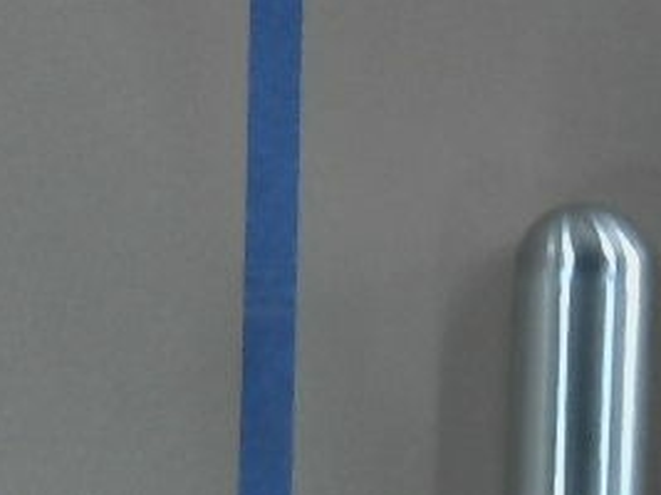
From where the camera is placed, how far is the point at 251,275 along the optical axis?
21.4 cm

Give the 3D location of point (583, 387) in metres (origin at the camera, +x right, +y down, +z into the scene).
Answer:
(0.043, 0.024, 0.194)

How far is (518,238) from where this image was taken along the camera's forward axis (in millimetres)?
210

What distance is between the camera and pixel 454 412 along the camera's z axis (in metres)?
0.211

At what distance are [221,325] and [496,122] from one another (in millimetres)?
63

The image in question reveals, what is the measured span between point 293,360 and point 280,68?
54 millimetres

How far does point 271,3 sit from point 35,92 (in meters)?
0.047

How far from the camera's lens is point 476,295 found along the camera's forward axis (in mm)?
210

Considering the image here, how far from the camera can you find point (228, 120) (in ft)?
0.703

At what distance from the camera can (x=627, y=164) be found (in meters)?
0.208

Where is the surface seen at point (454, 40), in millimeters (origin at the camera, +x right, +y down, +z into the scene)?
(23, -38, 210)

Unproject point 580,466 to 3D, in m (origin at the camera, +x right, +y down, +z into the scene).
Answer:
(0.042, 0.037, 0.194)

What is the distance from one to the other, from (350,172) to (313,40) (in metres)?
0.025

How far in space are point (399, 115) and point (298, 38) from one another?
0.024 m

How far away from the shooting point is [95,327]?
217 millimetres

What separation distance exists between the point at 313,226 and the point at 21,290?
0.181 feet

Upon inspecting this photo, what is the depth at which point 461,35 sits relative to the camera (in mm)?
210

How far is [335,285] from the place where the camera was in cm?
21.3
